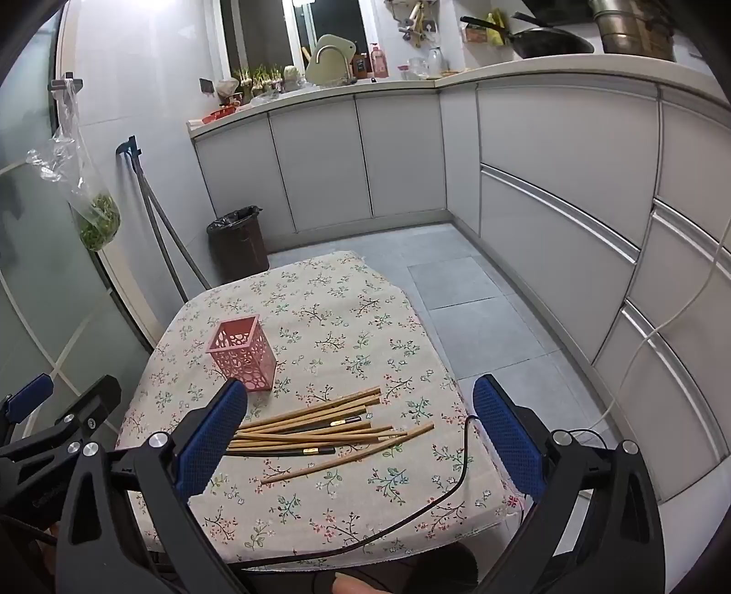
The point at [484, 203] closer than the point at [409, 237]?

Yes.

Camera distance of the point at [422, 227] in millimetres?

1449 millimeters.

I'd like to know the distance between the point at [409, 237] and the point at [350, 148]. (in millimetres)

530 millimeters.

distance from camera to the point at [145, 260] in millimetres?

720 millimeters.

